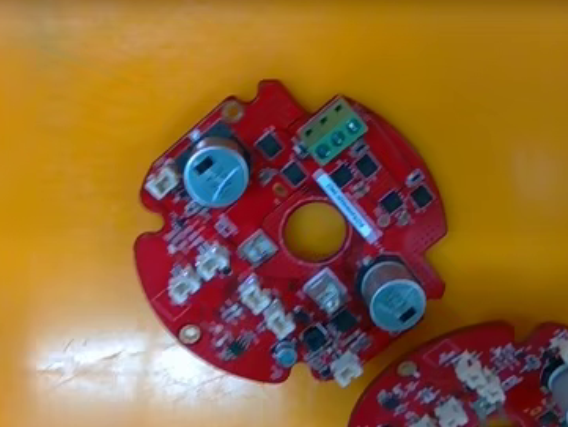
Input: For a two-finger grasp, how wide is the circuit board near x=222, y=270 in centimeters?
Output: 9.4 centimeters
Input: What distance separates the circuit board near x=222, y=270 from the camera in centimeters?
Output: 18.4 centimeters
